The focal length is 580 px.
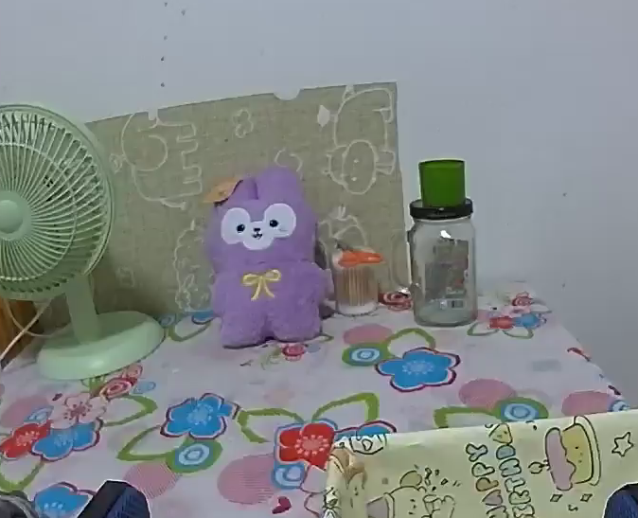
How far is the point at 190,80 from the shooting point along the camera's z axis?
731 millimetres

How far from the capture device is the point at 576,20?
2.268ft

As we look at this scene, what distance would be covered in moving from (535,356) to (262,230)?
33.9 cm

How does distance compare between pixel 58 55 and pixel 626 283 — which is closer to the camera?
pixel 58 55

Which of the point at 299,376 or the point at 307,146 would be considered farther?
the point at 307,146

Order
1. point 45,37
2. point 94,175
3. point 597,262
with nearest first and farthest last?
point 94,175 → point 45,37 → point 597,262

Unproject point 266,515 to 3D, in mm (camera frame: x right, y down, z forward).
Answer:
(-40, 179, 383)

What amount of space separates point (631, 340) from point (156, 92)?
786 mm

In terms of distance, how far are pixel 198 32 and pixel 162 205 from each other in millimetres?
236

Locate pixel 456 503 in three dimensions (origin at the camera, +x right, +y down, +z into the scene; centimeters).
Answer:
(7.4, 13.3, 29.3)

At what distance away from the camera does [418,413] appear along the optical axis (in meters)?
0.490

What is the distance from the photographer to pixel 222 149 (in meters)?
0.756

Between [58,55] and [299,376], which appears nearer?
[299,376]

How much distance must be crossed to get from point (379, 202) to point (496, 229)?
6.53 inches

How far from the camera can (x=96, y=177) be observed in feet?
1.860

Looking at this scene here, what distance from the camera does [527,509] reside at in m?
0.291

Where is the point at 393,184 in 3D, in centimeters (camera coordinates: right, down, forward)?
(9.7, -9.9, 76.3)

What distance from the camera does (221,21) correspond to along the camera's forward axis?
0.709 m

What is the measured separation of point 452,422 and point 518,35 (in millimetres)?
518

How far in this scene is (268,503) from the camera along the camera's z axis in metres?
0.397

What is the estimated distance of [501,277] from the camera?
2.596 feet

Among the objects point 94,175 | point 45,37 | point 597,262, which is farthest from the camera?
point 597,262

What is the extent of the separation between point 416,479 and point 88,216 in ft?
1.435
